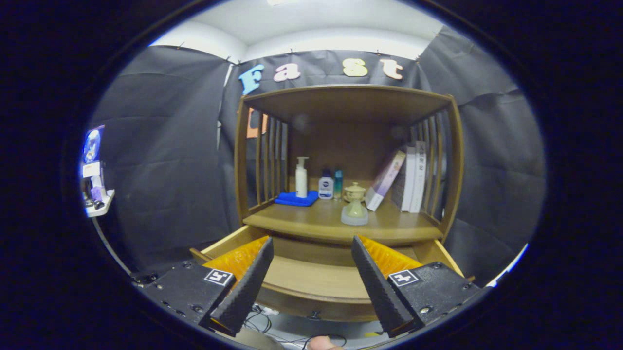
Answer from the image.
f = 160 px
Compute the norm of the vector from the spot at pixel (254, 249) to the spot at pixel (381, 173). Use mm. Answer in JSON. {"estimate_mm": 541}
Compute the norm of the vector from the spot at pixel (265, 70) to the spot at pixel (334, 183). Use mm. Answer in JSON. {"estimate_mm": 1306}
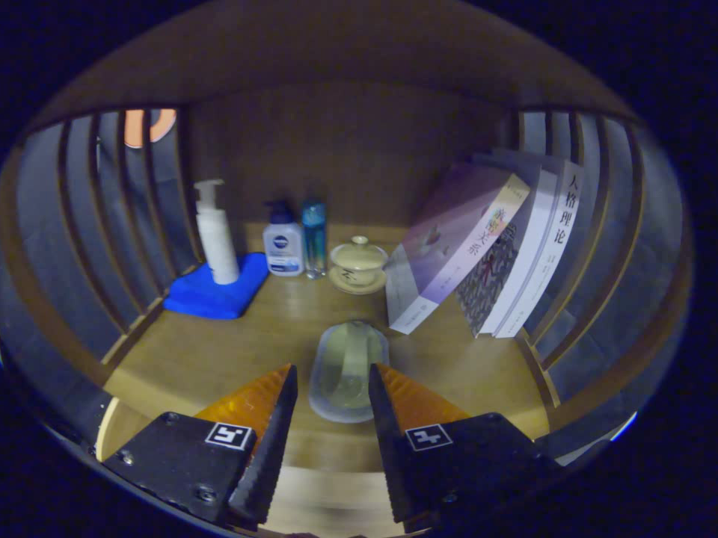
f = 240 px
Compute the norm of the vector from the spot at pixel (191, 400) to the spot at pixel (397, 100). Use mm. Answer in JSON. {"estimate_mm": 484}
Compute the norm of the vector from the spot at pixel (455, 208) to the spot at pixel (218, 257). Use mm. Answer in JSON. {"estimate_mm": 331}
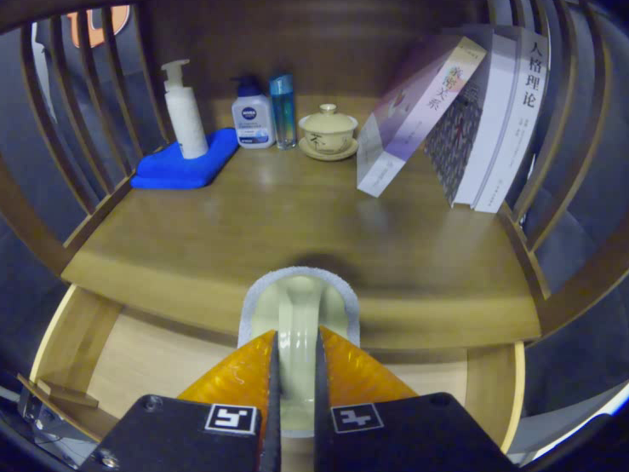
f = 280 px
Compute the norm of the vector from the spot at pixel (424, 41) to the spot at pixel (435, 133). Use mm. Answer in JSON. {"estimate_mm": 161}
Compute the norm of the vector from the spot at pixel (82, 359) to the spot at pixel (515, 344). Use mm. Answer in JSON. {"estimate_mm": 506}
